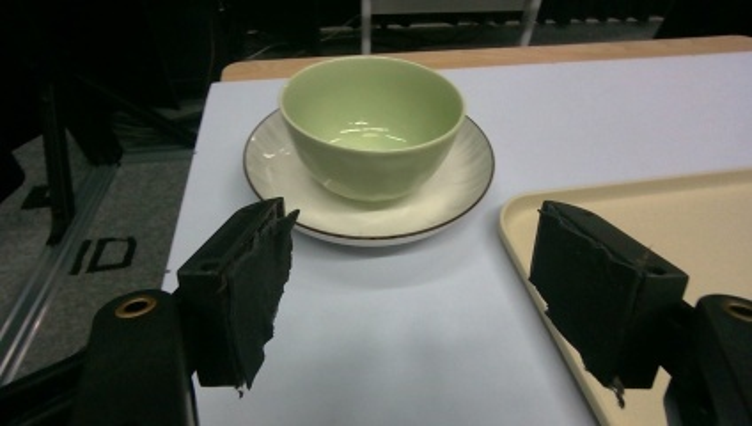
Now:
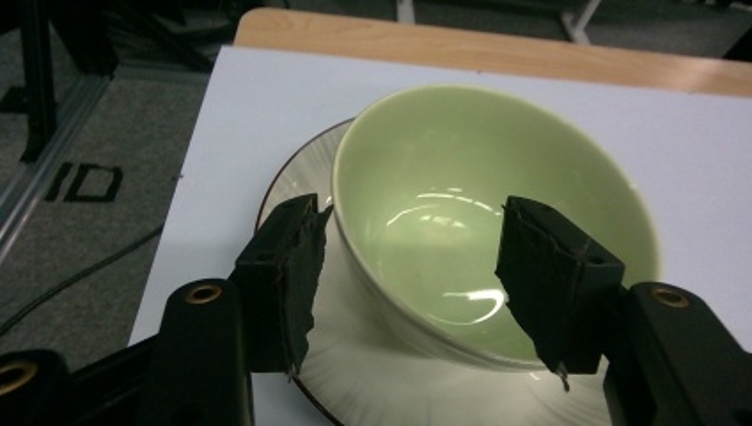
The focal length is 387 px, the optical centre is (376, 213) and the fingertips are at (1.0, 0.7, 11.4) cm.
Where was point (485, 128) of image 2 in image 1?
[383, 81]
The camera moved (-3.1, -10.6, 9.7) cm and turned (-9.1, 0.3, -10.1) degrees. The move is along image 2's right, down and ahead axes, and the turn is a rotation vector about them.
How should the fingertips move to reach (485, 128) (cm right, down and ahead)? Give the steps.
Same point in image 1: (383, 81)
Lens distortion: small
Corrected for the turn = (383, 81) rotated by (9.1, -0.3, 10.1) degrees = (412, 12)
Shift in y = 12 - 128 = -116 px
Pixels from centre = 12 - 213 = -201 px
Depth = (focal length × move down - pixels from centre × move ahead) / shift = (387 × (-10.6) - (-201) × 9.7) / (-116) = (-4102.2 - (-1949.7)) / (-116) = -2152.5 / (-116) = 18.6 cm
Right of the camera = (x - centre x) × depth / focal length = (485 - 376) × 18.6 / 387 = 5.2 cm
Down from the camera = (y - centre y) × depth / focal length = (128 - 213) × 18.6 / 387 = -4.1 cm
From the fingertips = (right, down, depth) - fingertips = (5.2, -4.1, 18.6) - (1.0, 0.7, 11.4) = (4.2, -4.8, 7.2) cm
If I closed now, would that point be between the fingertips? no
